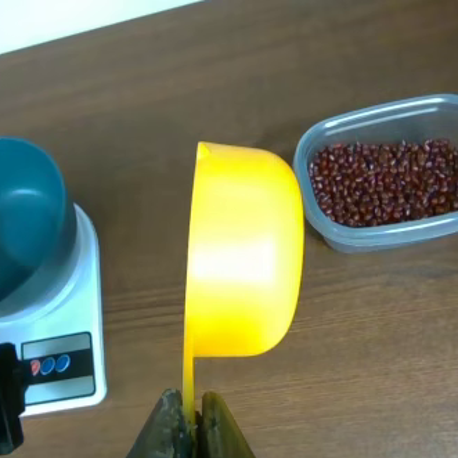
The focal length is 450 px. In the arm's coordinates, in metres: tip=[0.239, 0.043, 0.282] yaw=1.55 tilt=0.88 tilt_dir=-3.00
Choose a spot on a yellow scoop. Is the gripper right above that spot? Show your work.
Yellow scoop: at (245, 229)
Where the gripper would land: (269, 445)
Error right in the picture ≈ 0.012 m (as if seen from straight overhead; perspective puts the point's pixel left of the landing spot)
Error up in the picture ≈ 0.038 m
Picture right, in the arm's axes = (cos(yaw), sin(yaw)) = (cos(1.55), sin(1.55)) = (0.021, 1.000)
Picture up, in the arm's axes = (-sin(yaw), cos(yaw)) = (-1.000, 0.021)
Move = error right * picture right + error up * picture up = 0.012 * (0.021, 1.000) + 0.038 * (-1.000, 0.021) = (-0.038, 0.013) m
New position = tip + move = (0.239, 0.043) + (-0.038, 0.013) = (0.201, 0.056) m
Length of the move = sqrt((-0.038)^2 + 0.013^2) = 0.040 m
Lined up (within 0.02 m)? 0.040 >= 0.02, so no
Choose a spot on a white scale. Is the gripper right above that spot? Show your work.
White scale: at (54, 330)
Where the gripper would land: (269, 445)
Error right in the picture ≈ -0.187 m
Error up in the picture ≈ 0.096 m
Picture right, in the arm's axes = (cos(yaw), sin(yaw)) = (cos(1.55), sin(1.55)) = (0.021, 1.000)
Picture up, in the arm's axes = (-sin(yaw), cos(yaw)) = (-1.000, 0.021)
Move = error right * picture right + error up * picture up = -0.187 * (0.021, 1.000) + 0.096 * (-1.000, 0.021) = (-0.100, -0.185) m
New position = tip + move = (0.239, 0.043) + (-0.100, -0.185) = (0.139, -0.142) m
Length of the move = sqrt((-0.100)^2 + (-0.185)^2) = 0.210 m
Lined up (within 0.02 m)? 0.210 >= 0.02, so no
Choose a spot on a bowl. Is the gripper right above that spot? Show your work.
Bowl: at (436, 116)
Where the gripper would land: (269, 445)
Error right in the picture ≈ 0.159 m
Error up in the picture ≈ 0.253 m
Picture right, in the arm's axes = (cos(yaw), sin(yaw)) = (cos(1.55), sin(1.55)) = (0.021, 1.000)
Picture up, in the arm's axes = (-sin(yaw), cos(yaw)) = (-1.000, 0.021)
Move = error right * picture right + error up * picture up = 0.159 * (0.021, 1.000) + 0.253 * (-1.000, 0.021) = (-0.250, 0.164) m
New position = tip + move = (0.239, 0.043) + (-0.250, 0.164) = (-0.011, 0.207) m
Length of the move = sqrt((-0.250)^2 + 0.164^2) = 0.299 m
Lined up (within 0.02 m)? 0.299 >= 0.02, so no
